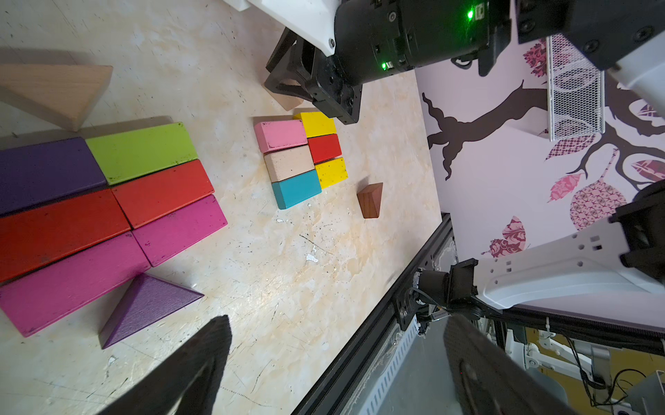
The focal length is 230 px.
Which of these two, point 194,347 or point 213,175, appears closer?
point 194,347

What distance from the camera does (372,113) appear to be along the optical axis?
44.9 centimetres

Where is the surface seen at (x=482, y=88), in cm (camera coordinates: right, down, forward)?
(39.5, -27.7, 62.0)

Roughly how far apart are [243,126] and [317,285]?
0.658ft

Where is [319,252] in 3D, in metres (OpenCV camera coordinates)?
(-0.020, 0.066, 0.309)

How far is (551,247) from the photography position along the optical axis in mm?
302

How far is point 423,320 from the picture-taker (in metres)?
0.501

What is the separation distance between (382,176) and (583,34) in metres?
0.340

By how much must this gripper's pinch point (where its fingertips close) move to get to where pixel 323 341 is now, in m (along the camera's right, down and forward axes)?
(-0.015, 0.123, 0.206)

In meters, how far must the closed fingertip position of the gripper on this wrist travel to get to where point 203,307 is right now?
0.160

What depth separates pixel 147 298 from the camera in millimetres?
151

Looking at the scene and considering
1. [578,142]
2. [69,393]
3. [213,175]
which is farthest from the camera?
[578,142]

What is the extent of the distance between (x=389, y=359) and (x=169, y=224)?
0.404 meters

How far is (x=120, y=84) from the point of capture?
0.566 ft

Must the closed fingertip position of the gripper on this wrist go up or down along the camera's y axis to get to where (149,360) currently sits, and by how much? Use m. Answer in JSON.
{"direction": "down", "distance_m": 0.062}

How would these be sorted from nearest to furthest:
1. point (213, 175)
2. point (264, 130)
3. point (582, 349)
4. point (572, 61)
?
1. point (213, 175)
2. point (264, 130)
3. point (572, 61)
4. point (582, 349)

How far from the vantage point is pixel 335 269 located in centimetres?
33.1

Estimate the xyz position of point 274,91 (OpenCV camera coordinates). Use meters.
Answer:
(-0.067, -0.114, 0.261)

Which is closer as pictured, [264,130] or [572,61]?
[264,130]

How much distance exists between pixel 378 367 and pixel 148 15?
49.5 cm

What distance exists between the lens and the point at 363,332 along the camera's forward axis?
363mm

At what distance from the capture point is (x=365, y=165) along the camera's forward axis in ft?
1.359

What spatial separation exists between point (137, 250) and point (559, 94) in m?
0.776

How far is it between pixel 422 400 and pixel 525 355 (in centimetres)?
107.6

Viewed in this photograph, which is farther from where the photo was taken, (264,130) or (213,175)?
(264,130)

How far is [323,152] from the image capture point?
1.022 ft

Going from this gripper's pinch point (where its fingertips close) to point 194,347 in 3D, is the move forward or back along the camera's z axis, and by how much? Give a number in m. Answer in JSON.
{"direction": "back", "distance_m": 0.018}
